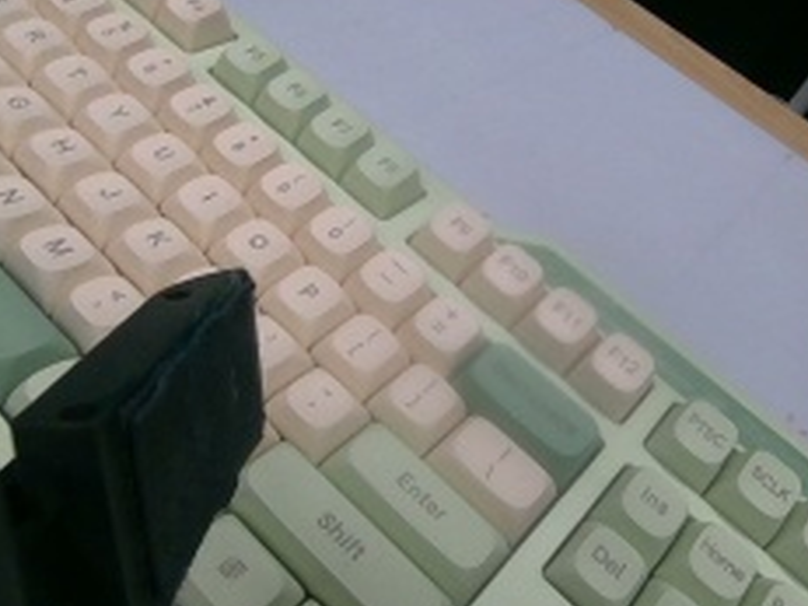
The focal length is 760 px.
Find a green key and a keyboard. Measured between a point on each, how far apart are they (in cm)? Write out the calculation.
Green key: at (505, 387), depth ≈ 18.3 cm
Keyboard: at (529, 527), depth ≈ 17.1 cm
Difference in the image plane ≈ 3.0 cm
Depth difference = 18.3 - 17.1 = 1.2 cm
Distance = √(difference in the image plane² + depth difference²) = √(3.0² + 1.2²) = 3.2 cm
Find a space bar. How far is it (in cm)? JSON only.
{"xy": [1, 338], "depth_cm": 15.4}
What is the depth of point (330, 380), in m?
0.17
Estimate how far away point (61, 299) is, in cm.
16.5
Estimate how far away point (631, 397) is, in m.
0.19
